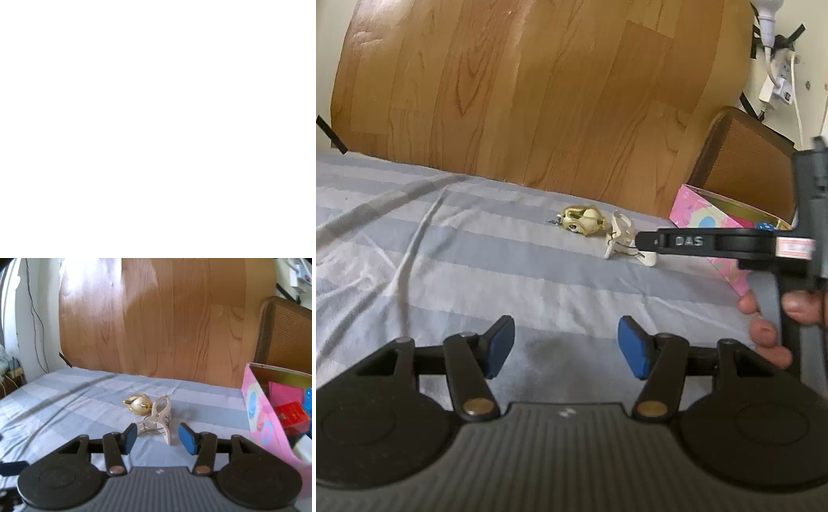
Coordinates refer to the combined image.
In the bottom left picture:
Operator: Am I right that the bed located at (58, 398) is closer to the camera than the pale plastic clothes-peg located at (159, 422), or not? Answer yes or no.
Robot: No.
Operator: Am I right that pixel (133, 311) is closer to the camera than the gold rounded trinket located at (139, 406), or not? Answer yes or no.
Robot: No.
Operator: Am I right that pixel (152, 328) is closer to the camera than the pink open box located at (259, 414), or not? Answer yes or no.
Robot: No.
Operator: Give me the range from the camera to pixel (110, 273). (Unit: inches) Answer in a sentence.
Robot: Pixel (110, 273) appears at a camera distance of 11.8 in.
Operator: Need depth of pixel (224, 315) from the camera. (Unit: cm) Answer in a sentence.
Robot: The range from the camera to pixel (224, 315) is 28.8 cm.
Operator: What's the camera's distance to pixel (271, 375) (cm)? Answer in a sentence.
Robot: Seen from the camera, pixel (271, 375) lies at a depth of 28.6 cm.
